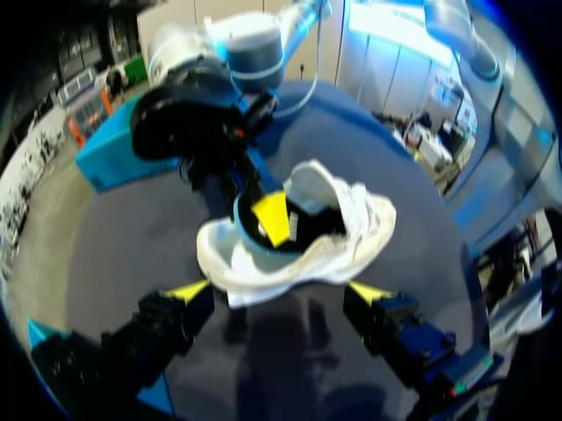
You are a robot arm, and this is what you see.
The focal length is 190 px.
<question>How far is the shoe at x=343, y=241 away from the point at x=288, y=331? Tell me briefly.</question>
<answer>Around 14.0 cm.</answer>
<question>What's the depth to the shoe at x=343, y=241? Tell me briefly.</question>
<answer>17.4 cm from the camera.</answer>
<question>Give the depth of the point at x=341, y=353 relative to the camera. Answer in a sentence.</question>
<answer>I'd say 18.6 cm.</answer>
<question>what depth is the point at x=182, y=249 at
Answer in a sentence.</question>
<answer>The depth is 27.0 cm.</answer>
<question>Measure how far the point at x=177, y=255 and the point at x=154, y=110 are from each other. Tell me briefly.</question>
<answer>Straight line: 23.7 cm.</answer>
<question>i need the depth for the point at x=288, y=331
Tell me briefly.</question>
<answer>Depth: 20.8 cm.</answer>
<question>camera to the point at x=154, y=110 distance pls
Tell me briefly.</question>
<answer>8.8 cm.</answer>
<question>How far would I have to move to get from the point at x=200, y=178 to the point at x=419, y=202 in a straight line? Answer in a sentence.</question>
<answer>It's about 42.8 cm.</answer>
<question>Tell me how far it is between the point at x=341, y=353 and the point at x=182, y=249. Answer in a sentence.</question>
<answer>The distance is about 28.6 cm.</answer>
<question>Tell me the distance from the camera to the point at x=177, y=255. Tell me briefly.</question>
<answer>Maybe 26.4 cm.</answer>
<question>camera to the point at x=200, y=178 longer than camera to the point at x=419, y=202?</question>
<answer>No</answer>
